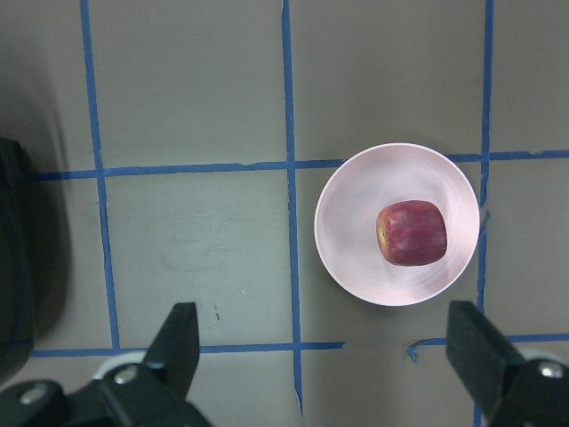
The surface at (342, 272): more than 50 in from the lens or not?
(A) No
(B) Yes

(A) No

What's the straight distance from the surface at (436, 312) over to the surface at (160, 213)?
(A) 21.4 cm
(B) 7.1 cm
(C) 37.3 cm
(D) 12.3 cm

(C) 37.3 cm

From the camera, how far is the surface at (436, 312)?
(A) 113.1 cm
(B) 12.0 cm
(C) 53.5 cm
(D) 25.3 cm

(C) 53.5 cm

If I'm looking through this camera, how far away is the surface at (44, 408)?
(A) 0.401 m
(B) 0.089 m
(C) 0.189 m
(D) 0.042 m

(B) 0.089 m

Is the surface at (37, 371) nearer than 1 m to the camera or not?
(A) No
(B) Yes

(B) Yes

